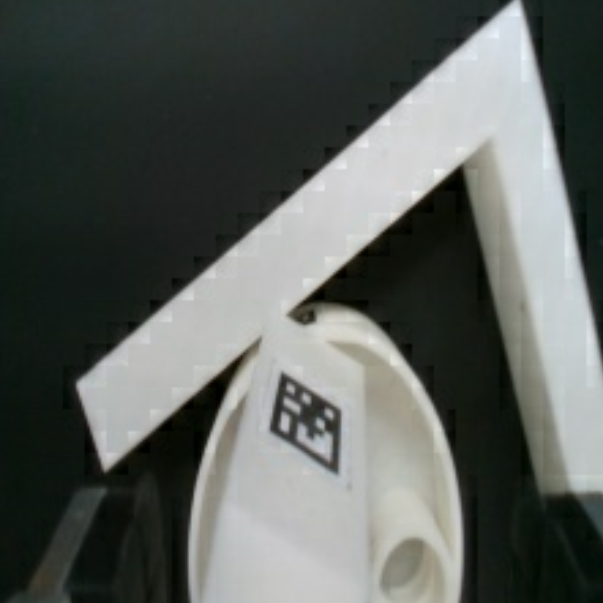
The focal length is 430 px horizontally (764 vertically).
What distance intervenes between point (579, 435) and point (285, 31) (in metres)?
0.143

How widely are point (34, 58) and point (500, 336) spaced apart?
204 millimetres

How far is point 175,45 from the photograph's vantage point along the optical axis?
0.174m

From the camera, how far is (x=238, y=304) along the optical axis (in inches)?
5.96

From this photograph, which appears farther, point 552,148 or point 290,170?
point 290,170

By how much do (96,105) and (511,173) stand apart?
15.9 cm

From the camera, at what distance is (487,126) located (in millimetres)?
150

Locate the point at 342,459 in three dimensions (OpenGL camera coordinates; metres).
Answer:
(0.011, -0.024, -0.118)

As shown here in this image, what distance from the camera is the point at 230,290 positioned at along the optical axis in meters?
0.151

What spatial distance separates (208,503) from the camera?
0.164m

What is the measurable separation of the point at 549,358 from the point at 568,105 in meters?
0.067

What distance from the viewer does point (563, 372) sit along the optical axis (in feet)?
0.517

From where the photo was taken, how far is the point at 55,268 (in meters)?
0.179

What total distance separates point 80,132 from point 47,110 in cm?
1.4

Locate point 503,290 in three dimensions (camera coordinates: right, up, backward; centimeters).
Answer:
(8.2, 0.2, -17.4)

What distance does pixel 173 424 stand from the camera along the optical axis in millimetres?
185

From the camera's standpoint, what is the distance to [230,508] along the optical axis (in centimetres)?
9.6

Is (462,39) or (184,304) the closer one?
(184,304)

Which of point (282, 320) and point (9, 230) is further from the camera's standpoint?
point (9, 230)

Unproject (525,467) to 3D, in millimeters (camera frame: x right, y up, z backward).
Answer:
(100, -42, -192)

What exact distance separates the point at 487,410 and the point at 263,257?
10.9 centimetres
